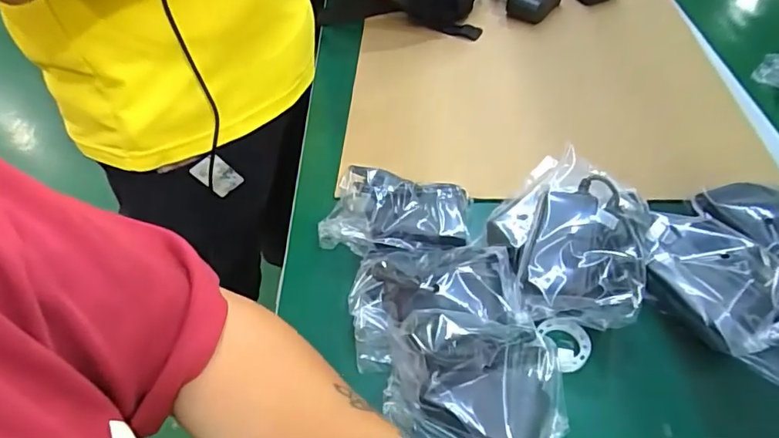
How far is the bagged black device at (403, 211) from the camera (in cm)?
39.8
